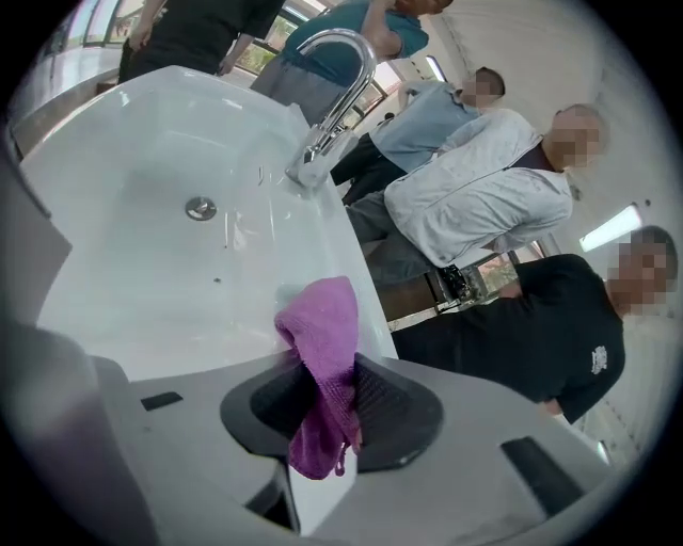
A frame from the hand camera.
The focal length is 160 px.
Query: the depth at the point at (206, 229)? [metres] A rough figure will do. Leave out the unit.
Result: 0.26
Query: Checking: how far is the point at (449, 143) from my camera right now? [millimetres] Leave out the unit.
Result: 477
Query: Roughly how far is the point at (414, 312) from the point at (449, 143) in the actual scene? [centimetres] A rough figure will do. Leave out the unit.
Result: 102
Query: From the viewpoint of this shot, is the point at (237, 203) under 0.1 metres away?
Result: No
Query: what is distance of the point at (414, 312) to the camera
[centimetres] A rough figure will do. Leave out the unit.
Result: 107
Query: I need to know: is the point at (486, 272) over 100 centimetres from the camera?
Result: Yes
